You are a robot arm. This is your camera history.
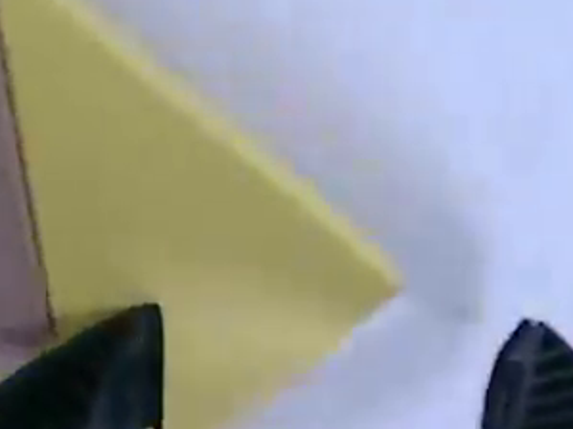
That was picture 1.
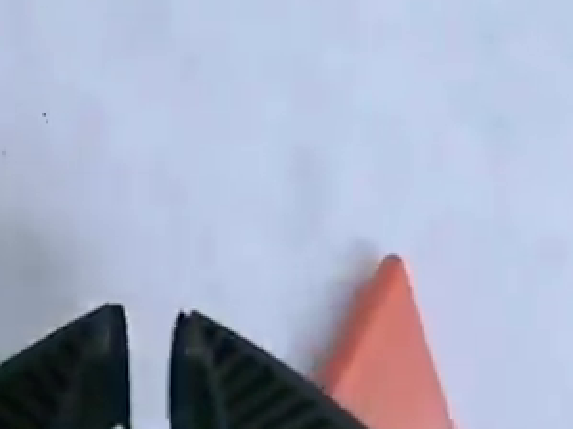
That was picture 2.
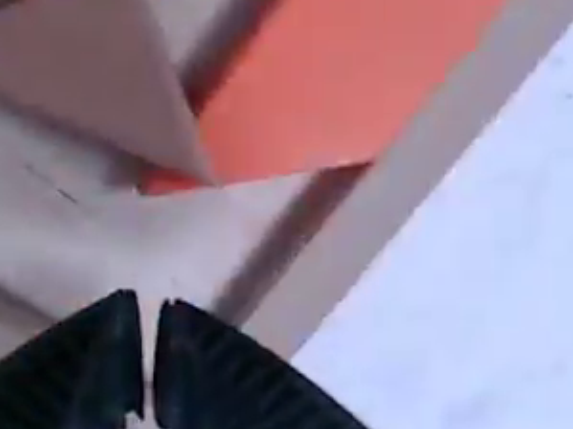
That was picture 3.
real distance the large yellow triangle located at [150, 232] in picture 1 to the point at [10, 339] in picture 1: 29 millimetres.
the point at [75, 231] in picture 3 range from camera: 140 millimetres.
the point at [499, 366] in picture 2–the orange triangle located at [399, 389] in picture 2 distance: 24 millimetres.
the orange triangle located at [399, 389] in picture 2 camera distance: 166 millimetres.
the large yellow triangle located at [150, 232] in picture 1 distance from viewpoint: 123 millimetres.
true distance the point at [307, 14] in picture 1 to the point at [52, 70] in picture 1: 34 millimetres.
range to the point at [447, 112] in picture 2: 178 millimetres.
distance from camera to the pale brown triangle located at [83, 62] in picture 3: 125 millimetres.
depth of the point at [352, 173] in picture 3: 143 millimetres.
